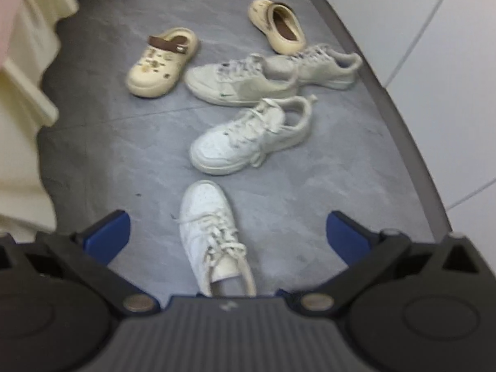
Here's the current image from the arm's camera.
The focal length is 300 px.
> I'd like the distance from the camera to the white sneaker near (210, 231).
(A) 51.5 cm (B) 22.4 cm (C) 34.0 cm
A
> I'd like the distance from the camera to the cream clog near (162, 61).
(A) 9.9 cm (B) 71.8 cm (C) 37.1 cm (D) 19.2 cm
B
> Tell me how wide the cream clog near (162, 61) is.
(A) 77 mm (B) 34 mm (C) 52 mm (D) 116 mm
D
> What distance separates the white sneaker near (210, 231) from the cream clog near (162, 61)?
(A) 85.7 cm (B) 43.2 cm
B
